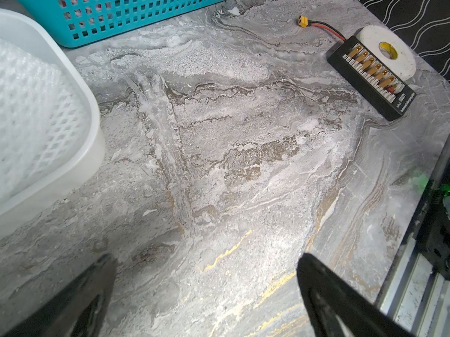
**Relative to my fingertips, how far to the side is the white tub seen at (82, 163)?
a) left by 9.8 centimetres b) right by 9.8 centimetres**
a

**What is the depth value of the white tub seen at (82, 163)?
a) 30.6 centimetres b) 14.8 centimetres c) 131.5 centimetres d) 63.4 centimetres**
b

